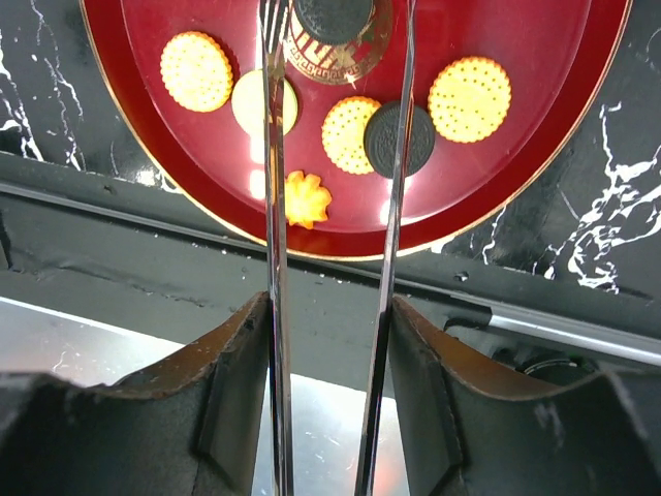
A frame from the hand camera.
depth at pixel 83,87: 0.296 meters
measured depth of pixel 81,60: 0.287 meters
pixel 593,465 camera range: 0.038 meters
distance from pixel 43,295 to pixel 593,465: 0.488 meters
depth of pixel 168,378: 0.075 meters
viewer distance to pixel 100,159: 0.323 meters
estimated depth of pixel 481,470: 0.061 meters
